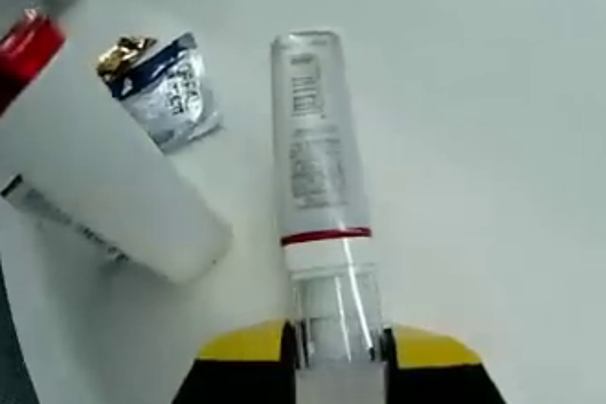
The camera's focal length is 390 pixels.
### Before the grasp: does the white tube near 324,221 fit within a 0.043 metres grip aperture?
Yep

